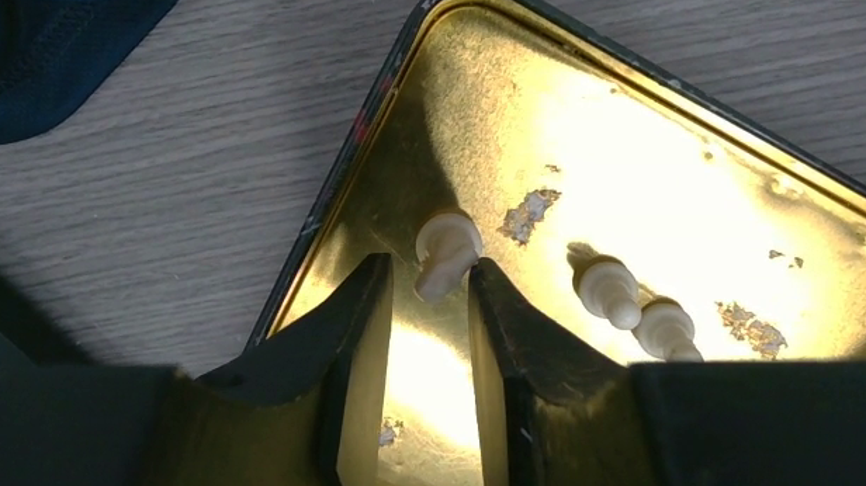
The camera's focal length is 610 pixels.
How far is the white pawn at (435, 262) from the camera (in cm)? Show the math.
Real span: about 2.5 cm
Edges: (415, 289), (469, 218)
Span in pixels = sqrt((469 - 415)^2 + (289 - 218)^2) = 89 px
Distance from the camera = focal length * real span / span in pixels = 610 * 2.5 / 89 = 17.1 cm
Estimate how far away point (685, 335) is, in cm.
16.5
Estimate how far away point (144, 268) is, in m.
0.178
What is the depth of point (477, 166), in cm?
16.5
